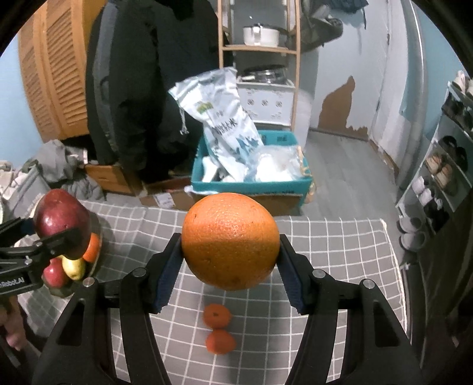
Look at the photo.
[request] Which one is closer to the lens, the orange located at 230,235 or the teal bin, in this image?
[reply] The orange.
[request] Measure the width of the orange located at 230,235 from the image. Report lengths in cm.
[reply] 5.6 cm.
